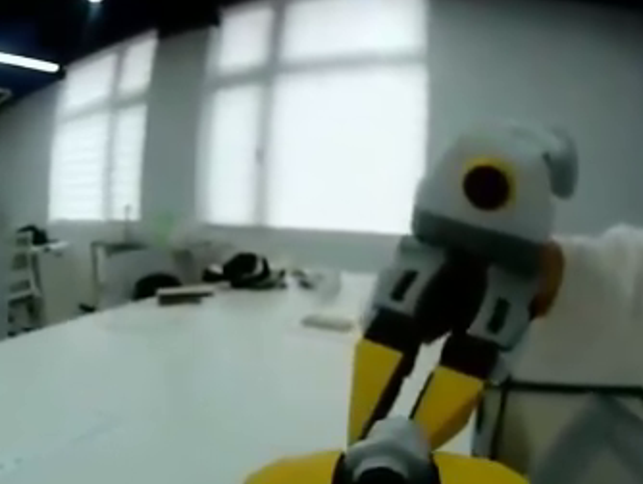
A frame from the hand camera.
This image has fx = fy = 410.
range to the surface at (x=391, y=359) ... 16.5 centimeters.
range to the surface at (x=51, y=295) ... 278.2 centimeters.
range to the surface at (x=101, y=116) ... 334.6 centimeters.
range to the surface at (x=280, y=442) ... 57.5 centimeters.
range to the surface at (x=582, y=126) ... 202.6 centimeters.
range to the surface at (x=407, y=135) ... 244.2 centimeters.
